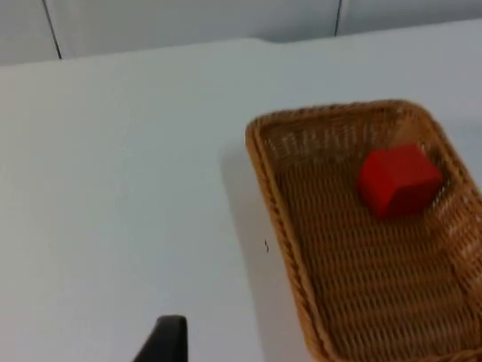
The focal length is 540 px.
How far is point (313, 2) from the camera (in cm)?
76.1
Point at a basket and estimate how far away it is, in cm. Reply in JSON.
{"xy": [388, 290], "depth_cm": 46.7}
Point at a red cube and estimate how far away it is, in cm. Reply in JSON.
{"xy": [400, 181], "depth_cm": 48.3}
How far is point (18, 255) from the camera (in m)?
0.528
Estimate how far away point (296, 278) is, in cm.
42.0
